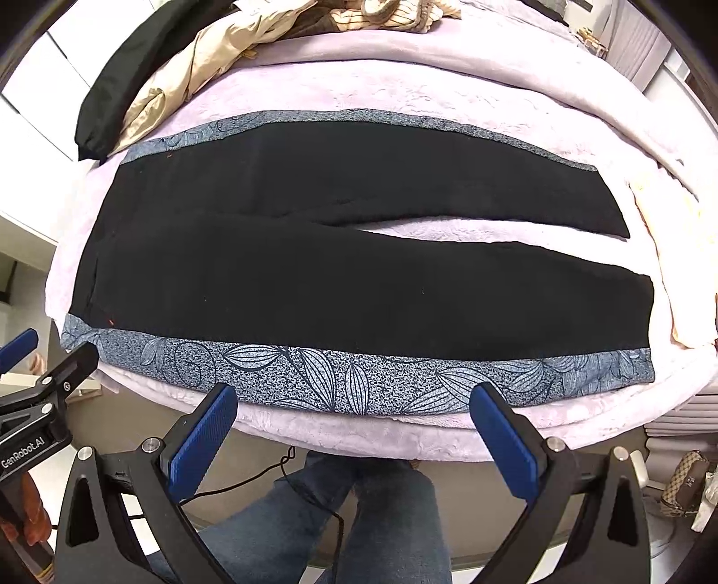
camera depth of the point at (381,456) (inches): 9
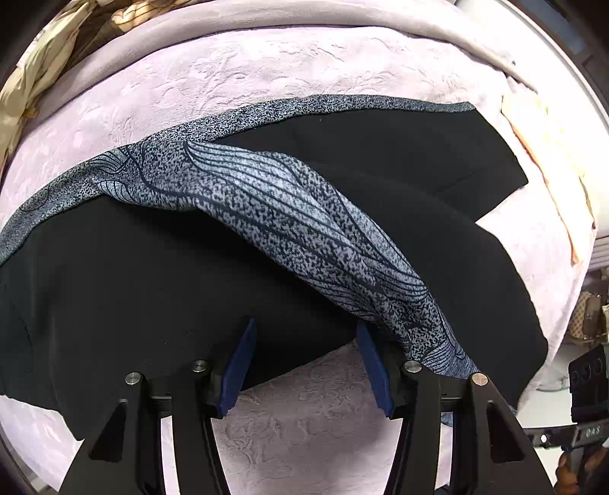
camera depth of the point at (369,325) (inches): 5
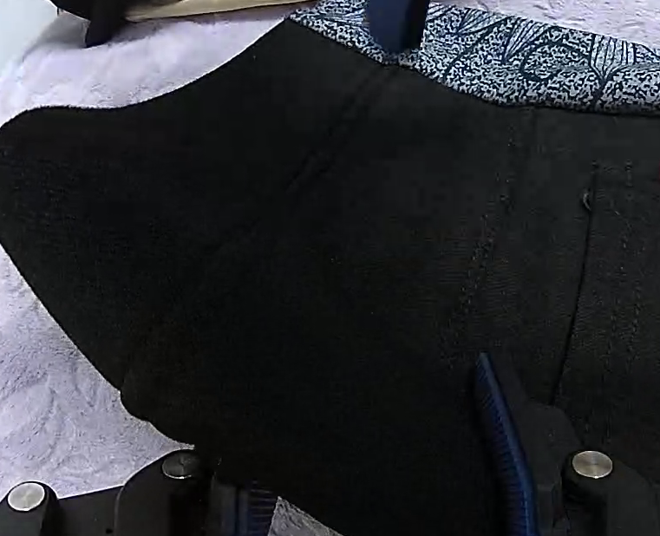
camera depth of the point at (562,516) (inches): 3
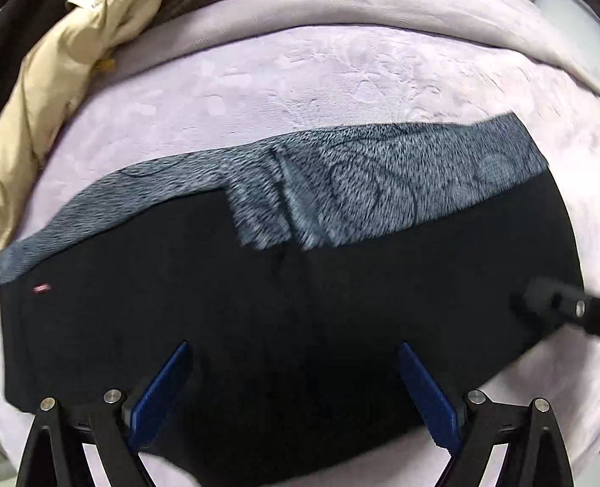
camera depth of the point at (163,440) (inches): 4
